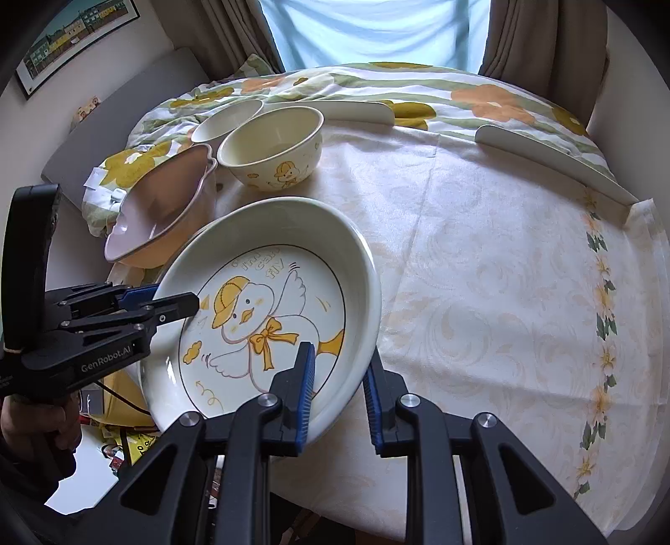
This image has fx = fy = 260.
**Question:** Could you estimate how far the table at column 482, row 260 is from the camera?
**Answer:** 18.4 cm

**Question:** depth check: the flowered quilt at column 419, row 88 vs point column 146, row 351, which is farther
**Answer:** The flowered quilt at column 419, row 88

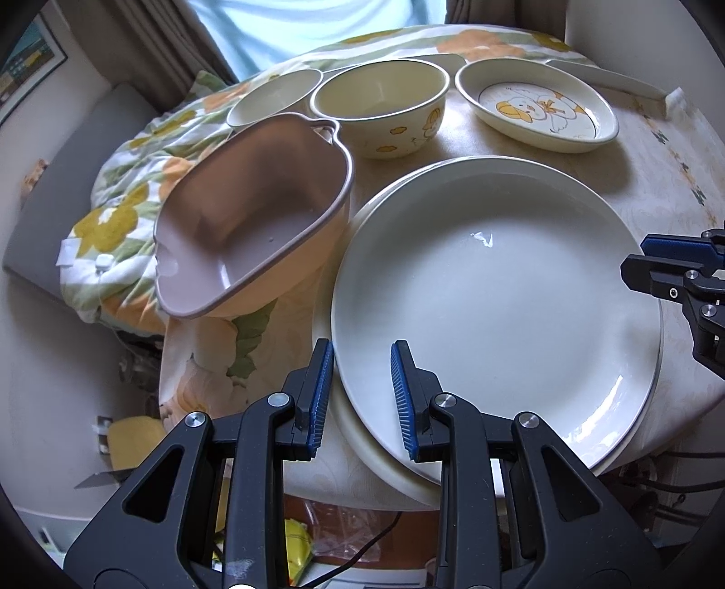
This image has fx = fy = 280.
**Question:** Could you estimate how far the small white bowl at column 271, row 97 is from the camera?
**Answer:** 26.3 cm

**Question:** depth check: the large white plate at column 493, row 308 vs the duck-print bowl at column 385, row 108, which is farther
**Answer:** The duck-print bowl

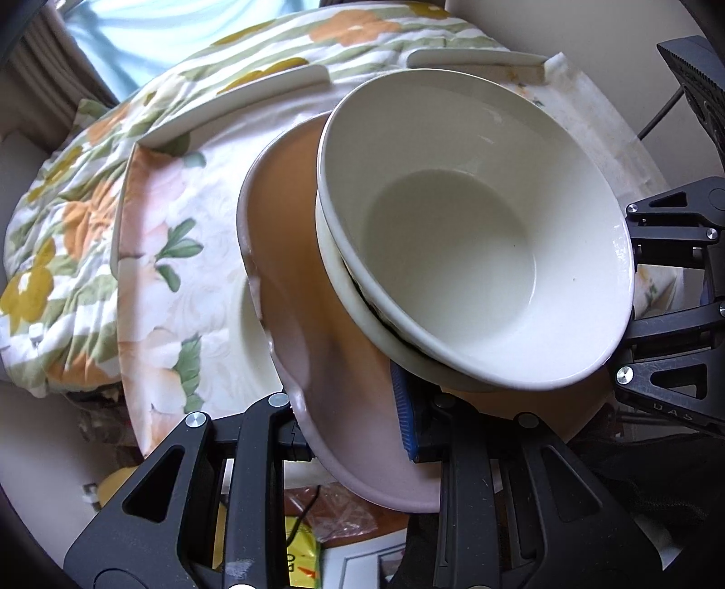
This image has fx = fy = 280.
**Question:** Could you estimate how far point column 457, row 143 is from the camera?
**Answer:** 10.6 cm

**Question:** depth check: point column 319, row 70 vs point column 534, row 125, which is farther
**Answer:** Point column 319, row 70

